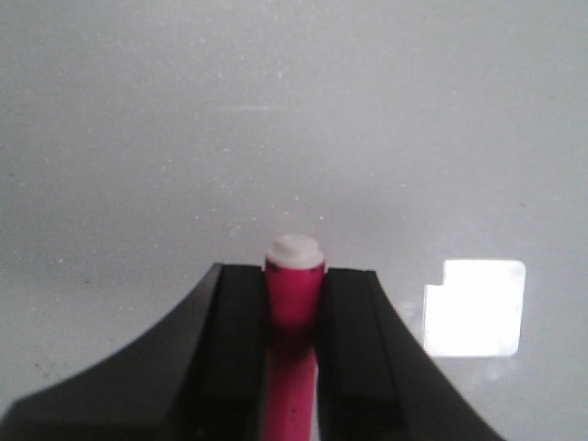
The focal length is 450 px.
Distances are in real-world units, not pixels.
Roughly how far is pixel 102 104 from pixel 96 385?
88mm

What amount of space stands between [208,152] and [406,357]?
0.267ft

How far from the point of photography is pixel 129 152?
0.437ft

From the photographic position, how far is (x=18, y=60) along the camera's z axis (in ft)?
0.421

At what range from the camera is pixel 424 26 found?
12.9 centimetres

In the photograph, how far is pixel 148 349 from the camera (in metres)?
0.078

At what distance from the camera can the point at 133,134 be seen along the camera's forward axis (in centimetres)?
13.2

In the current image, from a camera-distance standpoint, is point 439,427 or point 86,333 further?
point 86,333

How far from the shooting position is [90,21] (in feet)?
0.416

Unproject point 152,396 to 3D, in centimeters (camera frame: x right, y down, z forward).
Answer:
(-2.0, 2.8, 6.5)

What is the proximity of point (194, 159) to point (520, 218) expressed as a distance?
0.101m

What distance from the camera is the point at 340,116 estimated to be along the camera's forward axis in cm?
13.3

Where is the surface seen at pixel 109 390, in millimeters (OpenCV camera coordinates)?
(-27, 28, 66)

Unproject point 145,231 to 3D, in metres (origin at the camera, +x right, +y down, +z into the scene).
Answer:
(-0.045, 0.010, 0.137)

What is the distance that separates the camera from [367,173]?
13.6cm

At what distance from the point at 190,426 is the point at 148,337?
1.8 cm

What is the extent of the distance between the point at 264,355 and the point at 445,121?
0.087m

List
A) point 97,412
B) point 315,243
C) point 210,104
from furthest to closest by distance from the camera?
point 210,104, point 315,243, point 97,412

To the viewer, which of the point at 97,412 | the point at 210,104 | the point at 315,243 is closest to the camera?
the point at 97,412

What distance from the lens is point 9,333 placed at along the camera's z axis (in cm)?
14.1

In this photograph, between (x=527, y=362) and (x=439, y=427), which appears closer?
(x=439, y=427)

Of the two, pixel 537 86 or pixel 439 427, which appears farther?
pixel 537 86

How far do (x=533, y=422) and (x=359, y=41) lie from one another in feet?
0.445
